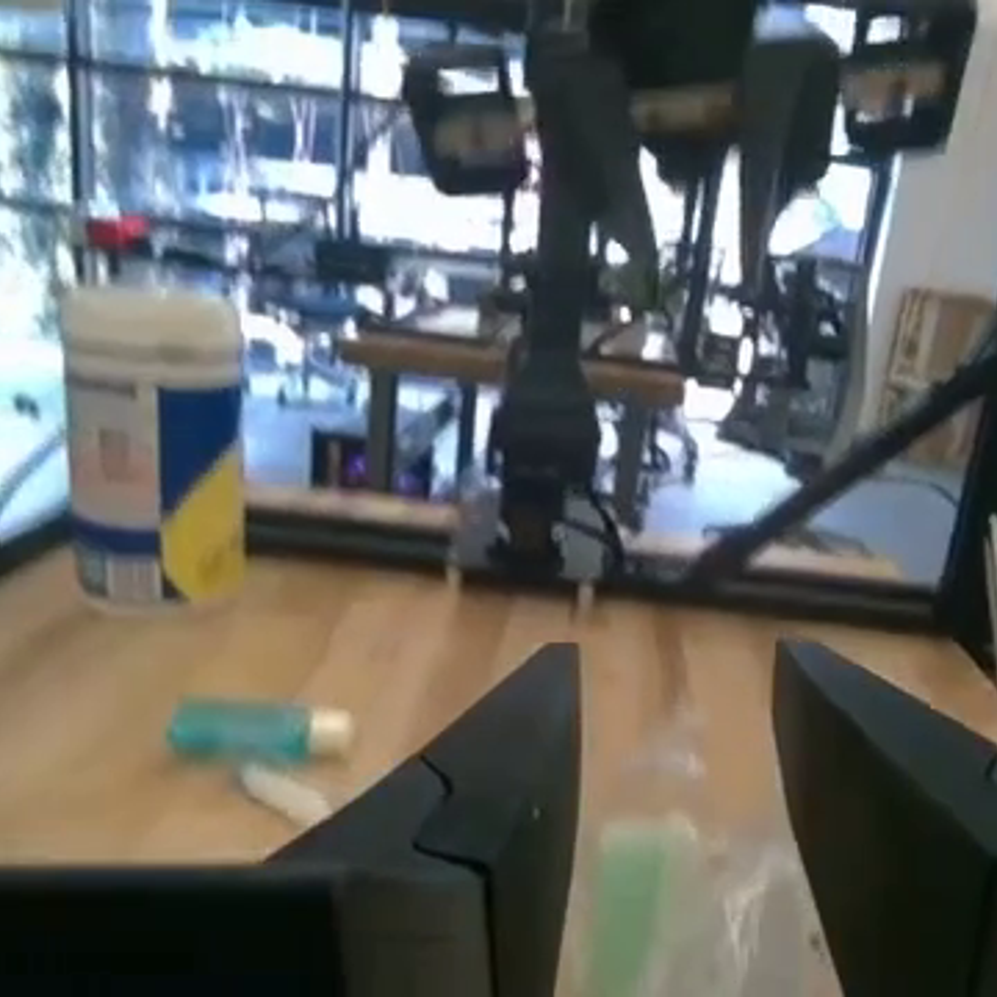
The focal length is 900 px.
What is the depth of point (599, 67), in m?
0.276
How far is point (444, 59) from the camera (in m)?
0.288
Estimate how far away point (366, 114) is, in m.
4.302
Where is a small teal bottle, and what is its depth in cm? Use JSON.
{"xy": [220, 729], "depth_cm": 46.1}
